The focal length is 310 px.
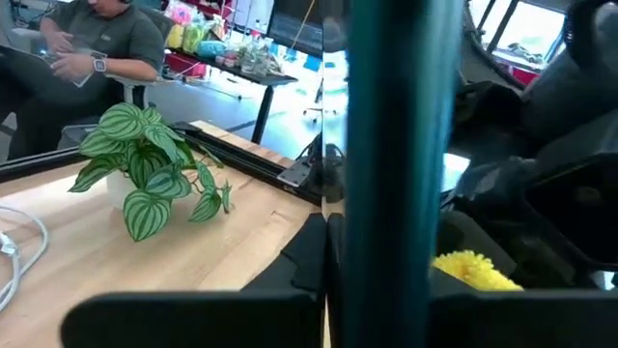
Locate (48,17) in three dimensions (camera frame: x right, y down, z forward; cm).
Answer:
(-145.2, -87.9, 171.1)

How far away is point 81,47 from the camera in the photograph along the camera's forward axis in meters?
1.646

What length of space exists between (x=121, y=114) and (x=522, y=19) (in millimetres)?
3407

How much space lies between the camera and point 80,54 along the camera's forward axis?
1.643m

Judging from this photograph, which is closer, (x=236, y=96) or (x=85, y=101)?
(x=85, y=101)

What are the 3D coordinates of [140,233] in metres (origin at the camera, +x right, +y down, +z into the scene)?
(-0.204, 0.067, 0.371)

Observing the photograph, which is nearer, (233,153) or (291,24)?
(233,153)

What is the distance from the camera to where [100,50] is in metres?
1.693

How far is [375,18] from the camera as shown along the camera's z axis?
44 mm

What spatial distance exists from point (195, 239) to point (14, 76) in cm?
174.9

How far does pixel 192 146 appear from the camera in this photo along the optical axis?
0.707m

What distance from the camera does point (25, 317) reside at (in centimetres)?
28.8

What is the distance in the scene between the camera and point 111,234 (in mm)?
410

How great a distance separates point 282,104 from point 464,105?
361.2cm

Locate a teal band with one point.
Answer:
[392,165]

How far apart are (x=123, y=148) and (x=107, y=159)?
0.072 ft

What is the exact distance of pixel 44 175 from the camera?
0.472m

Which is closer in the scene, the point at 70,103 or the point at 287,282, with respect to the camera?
the point at 287,282
